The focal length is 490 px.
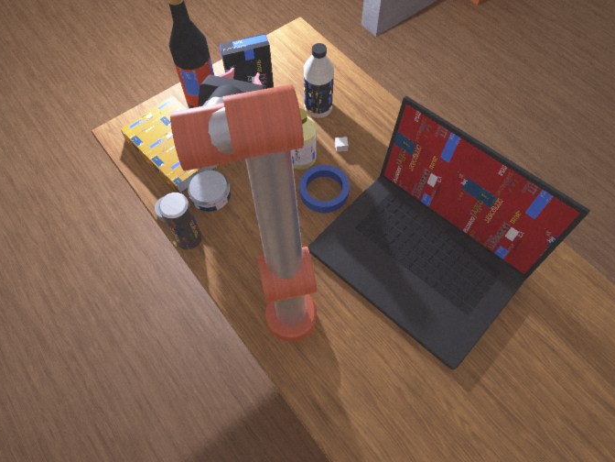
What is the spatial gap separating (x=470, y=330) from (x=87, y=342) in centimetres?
118.5

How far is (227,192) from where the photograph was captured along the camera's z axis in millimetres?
1006

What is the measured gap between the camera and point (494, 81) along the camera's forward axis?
203.4 cm

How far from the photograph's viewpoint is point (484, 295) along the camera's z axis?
91.7 centimetres

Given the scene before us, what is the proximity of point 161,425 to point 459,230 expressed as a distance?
1.011 m

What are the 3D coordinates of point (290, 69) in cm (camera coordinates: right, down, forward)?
(-4.2, -39.5, 121.0)

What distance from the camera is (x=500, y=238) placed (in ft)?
3.001

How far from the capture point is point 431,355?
2.879 ft

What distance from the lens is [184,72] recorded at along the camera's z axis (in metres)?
1.016

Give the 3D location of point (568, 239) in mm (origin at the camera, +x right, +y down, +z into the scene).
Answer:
(879, 29, 1689)

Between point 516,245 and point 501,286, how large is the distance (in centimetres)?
8.4

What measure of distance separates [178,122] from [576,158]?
1730 millimetres

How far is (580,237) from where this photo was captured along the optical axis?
169.2 centimetres

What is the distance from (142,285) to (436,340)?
1.073 meters

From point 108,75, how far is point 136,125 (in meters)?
1.167

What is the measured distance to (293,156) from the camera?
103.3cm

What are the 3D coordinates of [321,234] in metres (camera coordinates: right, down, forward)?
(0.027, 0.006, 0.980)

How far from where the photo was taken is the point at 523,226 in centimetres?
85.8
